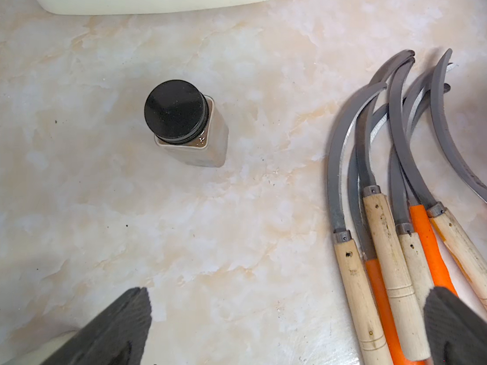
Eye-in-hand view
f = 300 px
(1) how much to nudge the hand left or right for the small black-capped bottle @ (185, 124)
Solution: Left by 68 millimeters.
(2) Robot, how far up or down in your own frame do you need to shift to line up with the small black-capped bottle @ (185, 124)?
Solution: Up by 4 millimeters.
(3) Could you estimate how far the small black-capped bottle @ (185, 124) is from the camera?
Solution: Around 205 millimeters.
